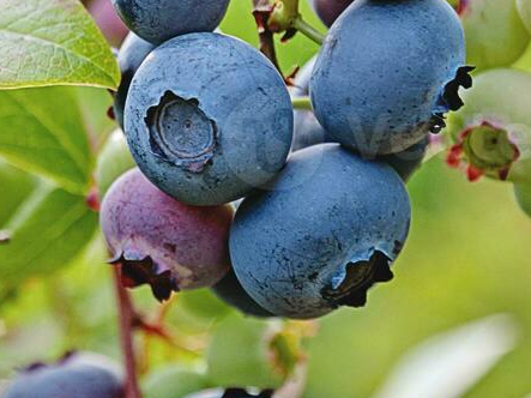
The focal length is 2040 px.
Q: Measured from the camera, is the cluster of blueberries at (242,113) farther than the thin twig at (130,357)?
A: nope
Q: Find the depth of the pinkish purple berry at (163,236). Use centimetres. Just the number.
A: 17.7
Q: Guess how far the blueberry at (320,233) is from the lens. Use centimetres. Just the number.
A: 16.9
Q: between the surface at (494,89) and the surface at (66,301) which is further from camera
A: surface at (66,301)
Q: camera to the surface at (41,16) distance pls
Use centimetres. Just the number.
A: 18.1
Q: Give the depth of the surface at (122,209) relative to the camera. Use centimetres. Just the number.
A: 18.0
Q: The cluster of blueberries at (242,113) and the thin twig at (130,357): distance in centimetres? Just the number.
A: 5.4
